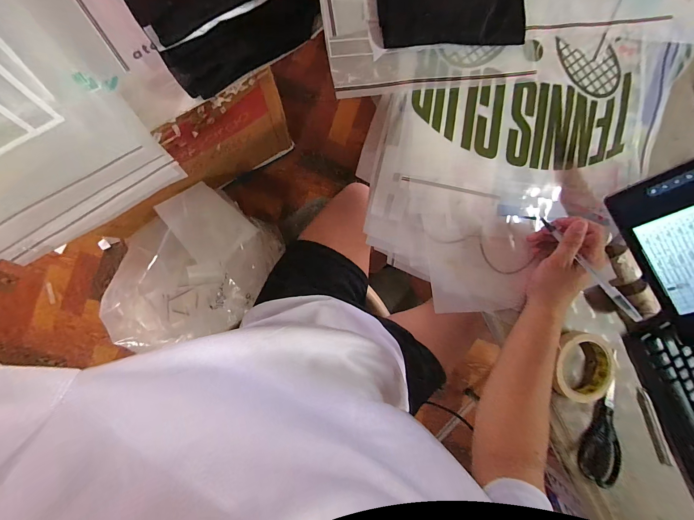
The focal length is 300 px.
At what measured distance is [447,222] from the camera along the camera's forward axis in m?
0.422

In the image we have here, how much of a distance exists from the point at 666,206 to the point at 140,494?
0.585 m

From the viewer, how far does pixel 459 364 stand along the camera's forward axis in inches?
48.21

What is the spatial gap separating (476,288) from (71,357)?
1323mm

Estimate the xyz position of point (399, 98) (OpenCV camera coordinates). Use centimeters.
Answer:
(6.9, -21.2, 39.8)

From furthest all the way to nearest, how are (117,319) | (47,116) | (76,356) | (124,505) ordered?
(76,356) > (117,319) > (47,116) > (124,505)

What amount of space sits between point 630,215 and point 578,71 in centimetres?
21.5

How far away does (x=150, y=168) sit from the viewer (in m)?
0.522

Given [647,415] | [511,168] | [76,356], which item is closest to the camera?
[511,168]

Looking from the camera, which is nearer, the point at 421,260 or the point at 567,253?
the point at 567,253

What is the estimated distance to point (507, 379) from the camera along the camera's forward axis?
404 mm

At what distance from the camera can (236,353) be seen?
12.70 inches

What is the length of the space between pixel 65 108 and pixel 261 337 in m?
0.333

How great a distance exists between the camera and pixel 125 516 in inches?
5.54

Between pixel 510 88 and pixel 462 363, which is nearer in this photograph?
pixel 510 88

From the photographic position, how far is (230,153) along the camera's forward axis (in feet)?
2.813

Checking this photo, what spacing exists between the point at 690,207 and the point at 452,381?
1.029 metres

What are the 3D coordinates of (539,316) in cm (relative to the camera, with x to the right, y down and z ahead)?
(24.7, 7.2, 39.0)

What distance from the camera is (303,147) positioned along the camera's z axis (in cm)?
112.7

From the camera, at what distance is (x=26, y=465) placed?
0.147 metres

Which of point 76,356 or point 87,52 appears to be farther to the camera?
point 76,356

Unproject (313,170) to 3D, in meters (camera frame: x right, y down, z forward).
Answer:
(-0.123, -0.330, 1.127)

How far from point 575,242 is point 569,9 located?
0.346 m
